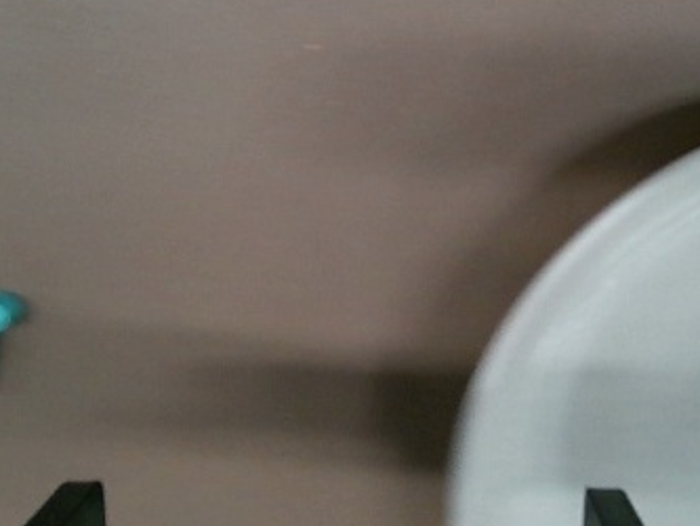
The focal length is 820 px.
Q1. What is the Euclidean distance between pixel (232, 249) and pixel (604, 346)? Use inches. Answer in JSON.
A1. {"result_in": 3.8}

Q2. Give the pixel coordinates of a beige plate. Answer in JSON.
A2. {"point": [568, 335]}

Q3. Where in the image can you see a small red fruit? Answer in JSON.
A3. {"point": null}

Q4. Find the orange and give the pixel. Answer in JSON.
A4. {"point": null}

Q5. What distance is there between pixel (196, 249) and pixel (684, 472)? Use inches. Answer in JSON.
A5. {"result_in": 5.5}

